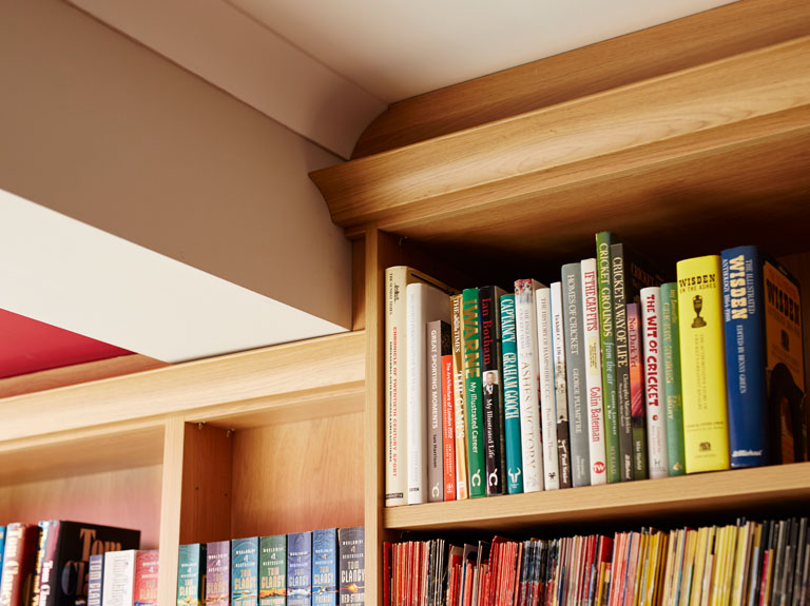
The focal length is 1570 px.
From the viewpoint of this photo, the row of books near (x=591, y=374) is 5.7 feet away.
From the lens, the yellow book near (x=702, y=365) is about 5.5 feet away.
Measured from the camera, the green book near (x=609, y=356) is 5.6 feet away.
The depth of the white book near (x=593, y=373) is 5.7 feet.
